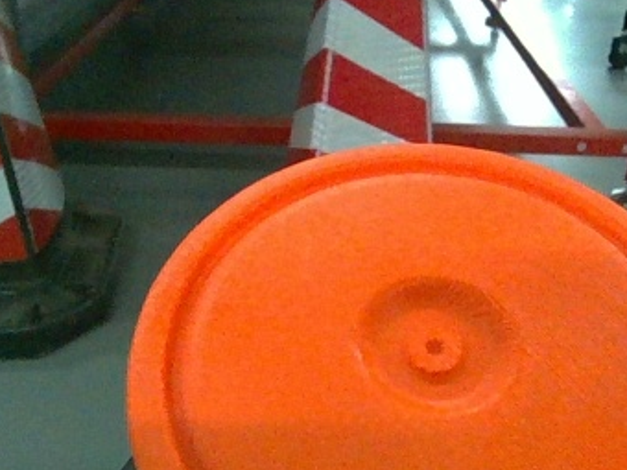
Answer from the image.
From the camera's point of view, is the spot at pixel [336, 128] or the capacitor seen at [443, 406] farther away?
spot at pixel [336, 128]

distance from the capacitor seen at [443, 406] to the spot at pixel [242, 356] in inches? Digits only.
0.7

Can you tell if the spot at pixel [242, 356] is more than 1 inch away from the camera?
yes

